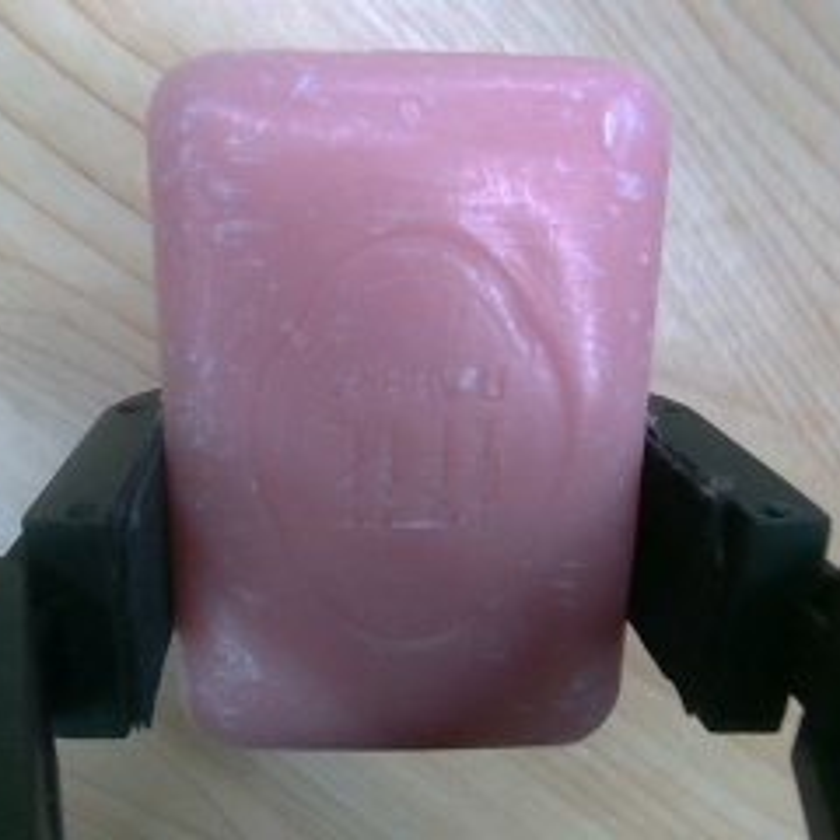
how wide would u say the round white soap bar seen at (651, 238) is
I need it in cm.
No round white soap bar in view, so I can't say.
